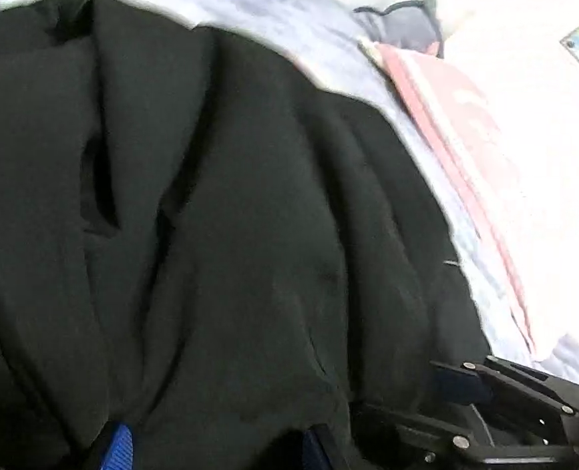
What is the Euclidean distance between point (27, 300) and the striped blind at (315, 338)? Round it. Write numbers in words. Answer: not visible
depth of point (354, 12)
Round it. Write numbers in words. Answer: ninety-eight centimetres
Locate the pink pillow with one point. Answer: (463, 135)
